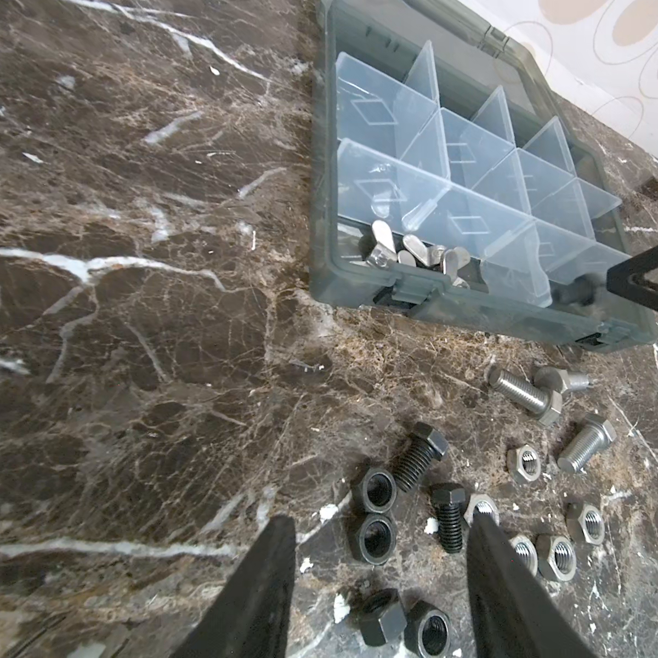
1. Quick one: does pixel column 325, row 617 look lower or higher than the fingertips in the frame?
lower
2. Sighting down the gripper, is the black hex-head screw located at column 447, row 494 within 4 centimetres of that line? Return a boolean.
false
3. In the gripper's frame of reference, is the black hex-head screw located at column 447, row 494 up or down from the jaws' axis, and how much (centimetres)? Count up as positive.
-8.0
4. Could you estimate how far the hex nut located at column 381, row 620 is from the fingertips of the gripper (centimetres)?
9.6
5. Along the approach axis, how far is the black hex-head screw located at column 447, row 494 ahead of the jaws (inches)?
3.1
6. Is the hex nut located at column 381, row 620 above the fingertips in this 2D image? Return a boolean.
false
